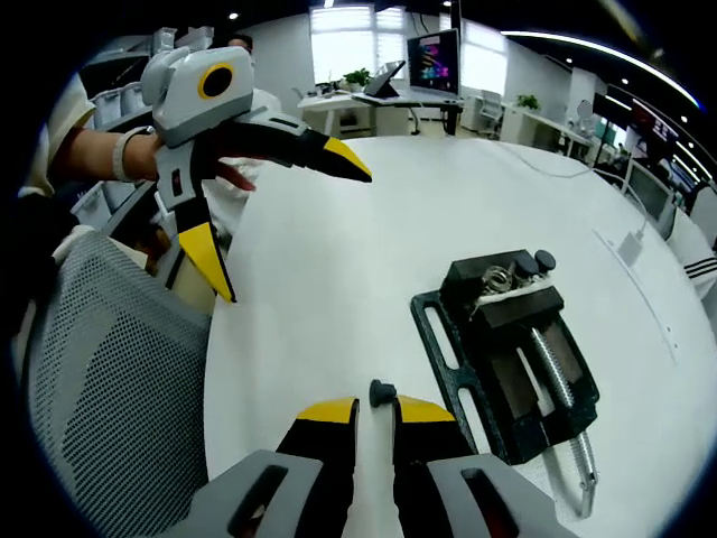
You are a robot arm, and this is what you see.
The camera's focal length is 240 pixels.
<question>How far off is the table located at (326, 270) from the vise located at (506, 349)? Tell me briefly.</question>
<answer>Roughly 16.8 cm in a straight line.</answer>
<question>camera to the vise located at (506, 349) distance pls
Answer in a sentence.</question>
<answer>The camera is 13.7 cm from the vise located at (506, 349).</answer>
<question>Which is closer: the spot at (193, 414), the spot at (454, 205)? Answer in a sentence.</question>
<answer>The spot at (193, 414) is closer.</answer>
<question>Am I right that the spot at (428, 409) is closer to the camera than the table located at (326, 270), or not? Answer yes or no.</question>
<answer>Yes</answer>
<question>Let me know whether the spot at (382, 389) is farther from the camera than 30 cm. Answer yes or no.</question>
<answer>No</answer>
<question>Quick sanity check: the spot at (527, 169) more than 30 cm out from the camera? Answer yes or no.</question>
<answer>Yes</answer>
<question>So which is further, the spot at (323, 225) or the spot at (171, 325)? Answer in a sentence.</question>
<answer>The spot at (323, 225) lies farther out.</answer>
